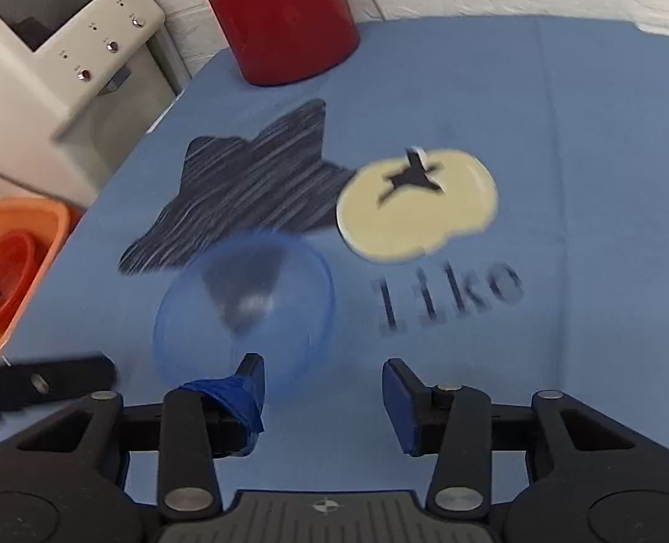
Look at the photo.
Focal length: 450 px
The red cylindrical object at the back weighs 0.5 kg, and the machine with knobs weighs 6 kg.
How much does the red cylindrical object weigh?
0.5 kg
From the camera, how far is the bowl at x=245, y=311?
11.0in, roughly.
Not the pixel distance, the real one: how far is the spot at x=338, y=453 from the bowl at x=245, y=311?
Best guess: 4.3in.
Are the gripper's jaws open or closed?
The gripper's jaws are open.
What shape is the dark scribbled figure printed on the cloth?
Star
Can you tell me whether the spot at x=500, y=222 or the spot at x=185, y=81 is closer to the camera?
Should be the spot at x=500, y=222.
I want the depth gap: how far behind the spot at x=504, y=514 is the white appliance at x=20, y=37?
12.0in behind.
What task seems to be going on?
Handling a see-through bowl
